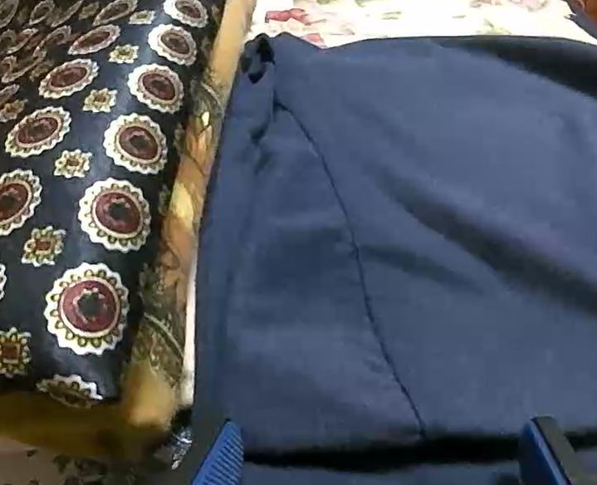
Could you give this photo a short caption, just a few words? Garment laid beside patterned fabric
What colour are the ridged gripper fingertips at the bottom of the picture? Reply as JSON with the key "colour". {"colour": "blue"}
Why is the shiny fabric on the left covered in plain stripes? It isn't striped; the shiny fabric on the left has round, flower-like medallions on it.
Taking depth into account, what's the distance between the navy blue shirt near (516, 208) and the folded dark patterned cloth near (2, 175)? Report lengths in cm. About 15.1 cm.
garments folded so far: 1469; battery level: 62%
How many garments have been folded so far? So far, 1469 garments have been folded.
